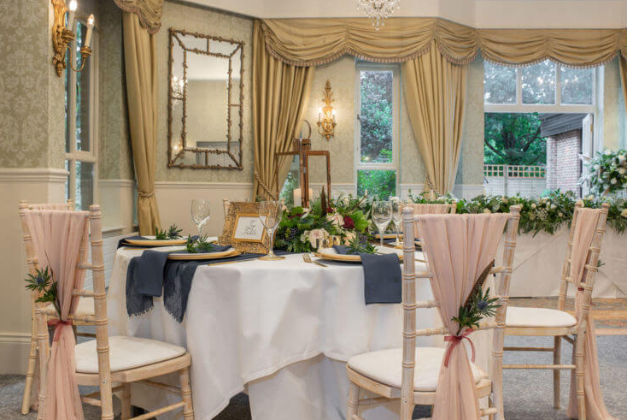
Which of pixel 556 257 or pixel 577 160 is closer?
pixel 556 257

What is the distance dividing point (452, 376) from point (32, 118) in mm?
2783

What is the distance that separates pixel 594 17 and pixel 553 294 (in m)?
3.99

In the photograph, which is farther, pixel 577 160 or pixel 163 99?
pixel 577 160

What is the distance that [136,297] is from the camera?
7.00 ft

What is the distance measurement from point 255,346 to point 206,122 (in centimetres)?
421

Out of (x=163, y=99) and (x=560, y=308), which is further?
(x=163, y=99)

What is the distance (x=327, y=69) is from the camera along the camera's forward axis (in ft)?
21.8

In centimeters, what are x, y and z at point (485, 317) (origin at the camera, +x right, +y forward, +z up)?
(62, 194, -39)

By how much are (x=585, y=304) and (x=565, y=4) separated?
5901 mm

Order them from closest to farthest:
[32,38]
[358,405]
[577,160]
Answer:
[358,405], [32,38], [577,160]

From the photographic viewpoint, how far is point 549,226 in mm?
5024

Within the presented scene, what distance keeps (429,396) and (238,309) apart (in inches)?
28.9

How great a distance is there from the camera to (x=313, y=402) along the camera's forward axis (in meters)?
2.10

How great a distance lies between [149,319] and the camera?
221cm

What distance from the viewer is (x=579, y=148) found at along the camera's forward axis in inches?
328

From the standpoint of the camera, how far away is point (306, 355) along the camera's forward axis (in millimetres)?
2013

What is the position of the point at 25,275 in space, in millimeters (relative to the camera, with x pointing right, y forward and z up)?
(-1699, 3179, -382)

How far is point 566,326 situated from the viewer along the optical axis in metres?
2.37

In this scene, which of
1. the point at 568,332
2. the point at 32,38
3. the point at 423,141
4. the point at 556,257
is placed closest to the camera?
the point at 568,332

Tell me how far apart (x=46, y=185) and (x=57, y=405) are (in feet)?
5.54

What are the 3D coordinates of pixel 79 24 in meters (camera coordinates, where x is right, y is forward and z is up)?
(-1.96, 4.49, 1.55)

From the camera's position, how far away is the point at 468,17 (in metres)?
6.82
